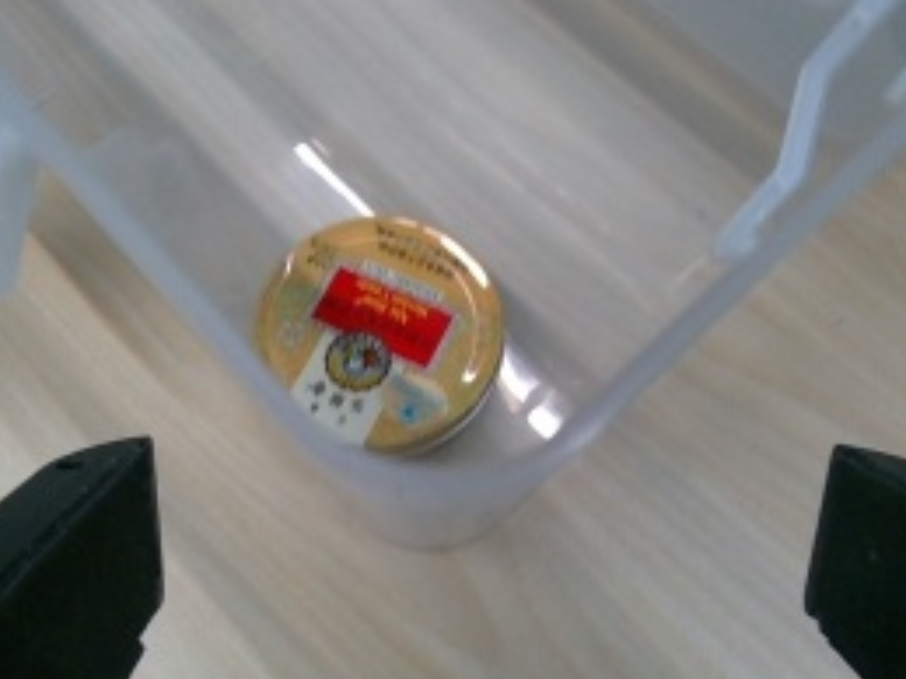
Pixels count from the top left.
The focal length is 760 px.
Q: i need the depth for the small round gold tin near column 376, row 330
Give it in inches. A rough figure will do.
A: 9 in
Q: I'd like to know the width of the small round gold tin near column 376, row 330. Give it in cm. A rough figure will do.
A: 7 cm
